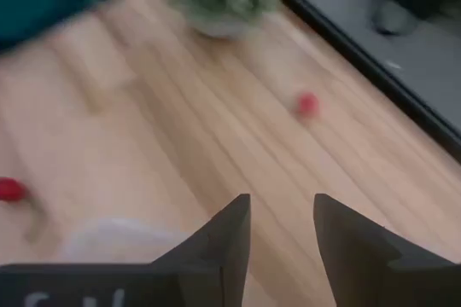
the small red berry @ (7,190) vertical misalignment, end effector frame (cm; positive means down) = 5.0
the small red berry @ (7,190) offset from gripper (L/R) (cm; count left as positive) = 21.8
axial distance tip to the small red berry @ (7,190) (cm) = 10.5
